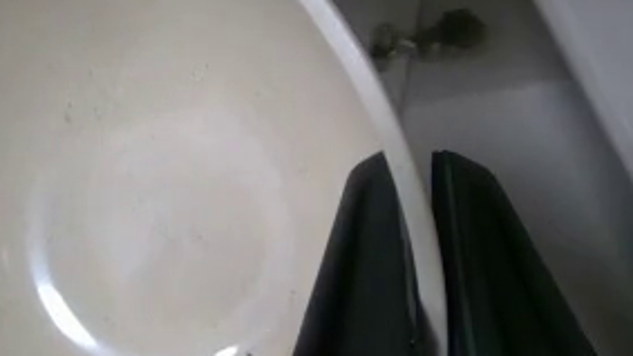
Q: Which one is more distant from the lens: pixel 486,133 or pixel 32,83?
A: pixel 486,133
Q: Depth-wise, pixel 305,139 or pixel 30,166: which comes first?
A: pixel 305,139
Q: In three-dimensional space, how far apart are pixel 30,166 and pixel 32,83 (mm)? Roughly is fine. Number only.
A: 20
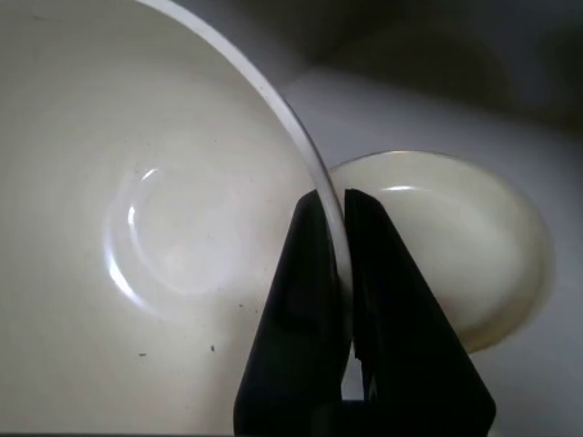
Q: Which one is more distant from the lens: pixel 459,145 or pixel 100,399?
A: pixel 459,145
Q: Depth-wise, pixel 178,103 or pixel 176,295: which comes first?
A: pixel 178,103
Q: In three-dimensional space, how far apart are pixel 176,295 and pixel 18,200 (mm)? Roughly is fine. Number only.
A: 69
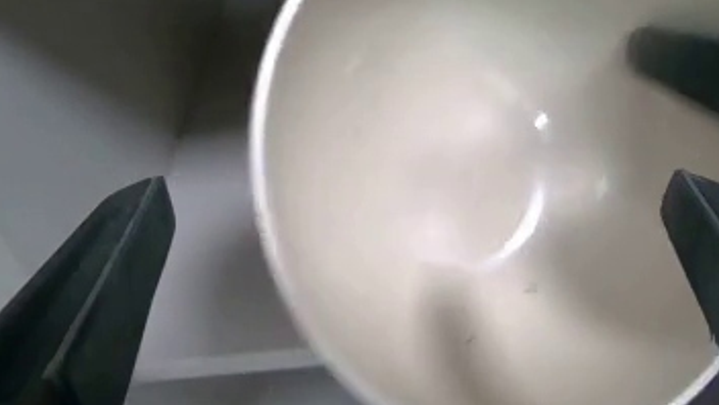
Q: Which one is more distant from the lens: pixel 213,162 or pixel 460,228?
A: pixel 213,162
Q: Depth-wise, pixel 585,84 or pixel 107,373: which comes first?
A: pixel 107,373
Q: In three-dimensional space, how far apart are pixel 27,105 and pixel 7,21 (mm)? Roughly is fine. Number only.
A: 41
